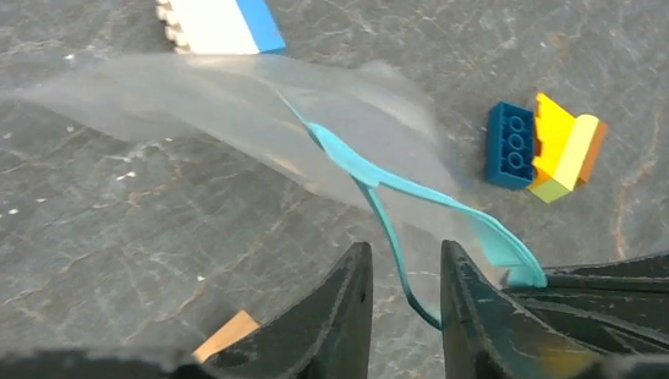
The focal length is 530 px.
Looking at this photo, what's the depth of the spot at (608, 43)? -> ~497 mm
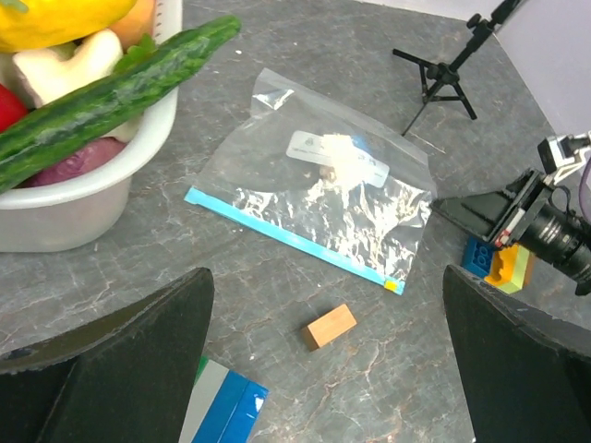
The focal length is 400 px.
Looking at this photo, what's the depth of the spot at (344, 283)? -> ~450 mm
